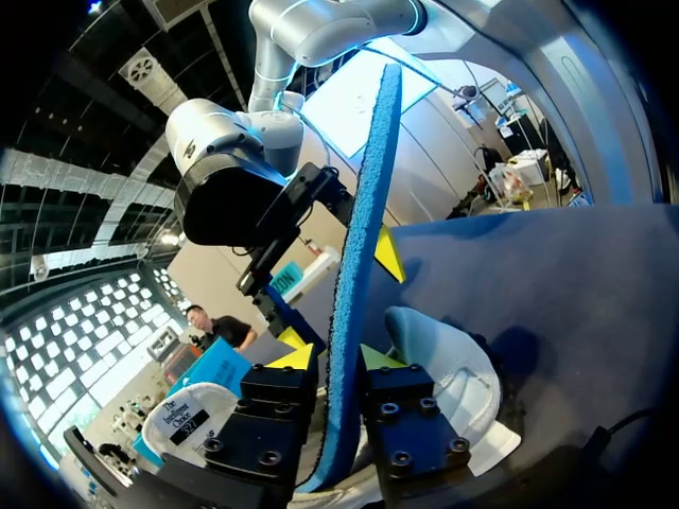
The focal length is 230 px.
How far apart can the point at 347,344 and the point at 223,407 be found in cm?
11.5

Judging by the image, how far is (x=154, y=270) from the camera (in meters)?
4.41

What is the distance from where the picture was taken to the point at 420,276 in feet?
1.19

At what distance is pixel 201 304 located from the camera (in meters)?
2.21

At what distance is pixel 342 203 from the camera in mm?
167

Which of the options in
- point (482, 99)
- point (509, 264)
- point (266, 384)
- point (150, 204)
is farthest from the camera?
point (150, 204)

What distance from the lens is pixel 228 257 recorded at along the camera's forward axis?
86.86 inches

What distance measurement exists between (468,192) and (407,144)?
908 millimetres

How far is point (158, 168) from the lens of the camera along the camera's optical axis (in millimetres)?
3754

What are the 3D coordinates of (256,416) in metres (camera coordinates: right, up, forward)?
(-0.029, -0.055, 0.061)

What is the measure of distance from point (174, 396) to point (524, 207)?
2125 millimetres

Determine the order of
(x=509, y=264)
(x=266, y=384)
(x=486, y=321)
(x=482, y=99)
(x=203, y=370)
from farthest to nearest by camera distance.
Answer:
(x=482, y=99) > (x=203, y=370) > (x=509, y=264) > (x=486, y=321) > (x=266, y=384)

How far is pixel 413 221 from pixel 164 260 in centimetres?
583.2

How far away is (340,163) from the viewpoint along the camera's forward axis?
1.91 meters

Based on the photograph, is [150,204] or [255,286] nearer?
[255,286]

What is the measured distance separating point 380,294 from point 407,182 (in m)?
1.98

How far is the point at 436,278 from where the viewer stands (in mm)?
318

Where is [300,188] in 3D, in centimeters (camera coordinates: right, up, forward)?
(-2.8, 5.5, 16.4)

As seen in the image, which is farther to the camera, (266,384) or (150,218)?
(150,218)

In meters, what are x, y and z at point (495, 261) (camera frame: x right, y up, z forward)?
(0.201, -0.002, 0.234)

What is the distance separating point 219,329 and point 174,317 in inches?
161.47

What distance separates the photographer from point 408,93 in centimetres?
135.1

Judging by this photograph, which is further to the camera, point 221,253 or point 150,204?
point 150,204
